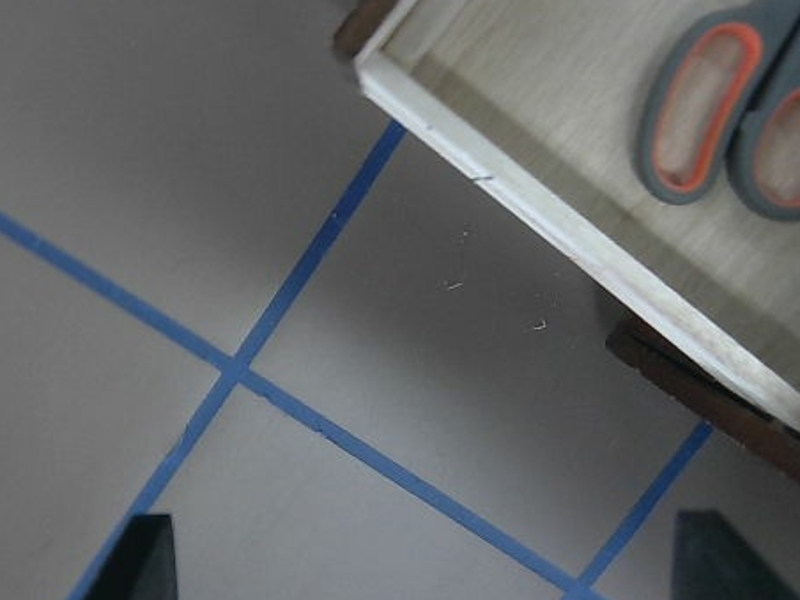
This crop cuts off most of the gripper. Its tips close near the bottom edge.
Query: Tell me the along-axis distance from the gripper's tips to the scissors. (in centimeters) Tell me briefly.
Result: The scissors: 15.1 cm.
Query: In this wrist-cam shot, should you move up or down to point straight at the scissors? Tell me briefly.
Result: Up from the camera's view.
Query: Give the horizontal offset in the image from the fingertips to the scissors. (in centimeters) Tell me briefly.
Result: Roughly 12.9 cm right for the scissors.
